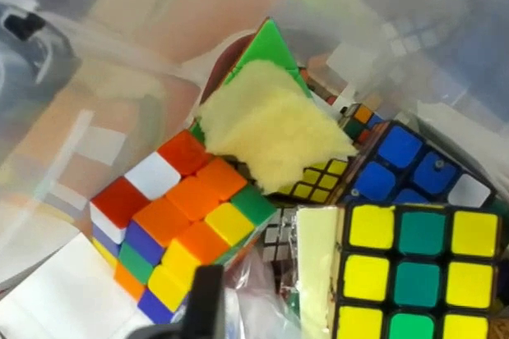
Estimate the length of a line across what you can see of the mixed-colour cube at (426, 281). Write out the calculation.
Real size: about 5.7 cm
Edges: (333, 273), (494, 287)
Apparent size = sqrt((494 - 333)^2 + (287 - 273)^2) = 162 px
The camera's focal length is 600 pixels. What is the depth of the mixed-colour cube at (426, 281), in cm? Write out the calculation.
Depth = focal length * real size / apparent size = 600 * 5.7 / 162 = 21.1 cm
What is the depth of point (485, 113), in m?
0.253
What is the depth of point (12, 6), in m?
0.147
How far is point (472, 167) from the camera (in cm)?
26.6
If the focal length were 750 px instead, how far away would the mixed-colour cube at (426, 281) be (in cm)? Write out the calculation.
Depth = focal length * real size / apparent size = 750 * 5.7 / 162 = 26.4 cm
